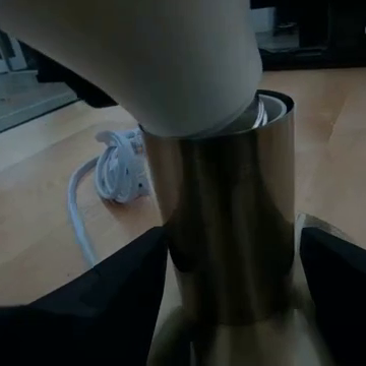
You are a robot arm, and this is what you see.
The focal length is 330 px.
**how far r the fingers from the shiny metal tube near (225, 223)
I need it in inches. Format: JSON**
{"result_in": 1.0}

